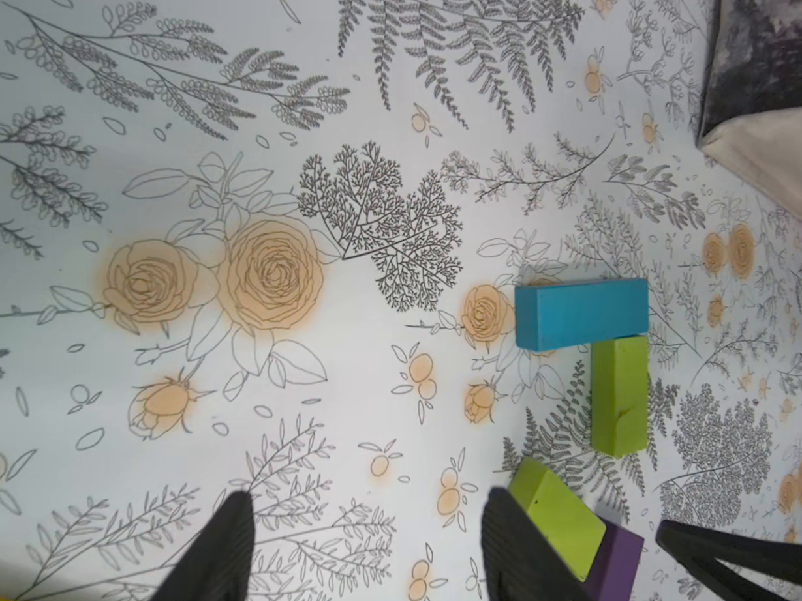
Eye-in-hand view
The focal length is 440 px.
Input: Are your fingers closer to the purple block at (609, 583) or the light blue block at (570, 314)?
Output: The light blue block
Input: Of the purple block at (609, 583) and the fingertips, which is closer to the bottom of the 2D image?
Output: The purple block at (609, 583)
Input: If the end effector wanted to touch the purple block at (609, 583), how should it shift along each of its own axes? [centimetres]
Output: 13.2 cm right; 16.0 cm down; 7.4 cm forward
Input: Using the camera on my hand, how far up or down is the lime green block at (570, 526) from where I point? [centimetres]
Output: 12.0 cm down
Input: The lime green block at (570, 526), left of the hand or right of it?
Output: Right
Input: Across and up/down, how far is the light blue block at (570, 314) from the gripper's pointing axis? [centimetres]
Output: 10.4 cm right; 3.3 cm down
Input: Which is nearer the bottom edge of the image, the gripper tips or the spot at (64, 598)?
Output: The spot at (64, 598)
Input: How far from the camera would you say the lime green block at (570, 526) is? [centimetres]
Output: 21.8 cm
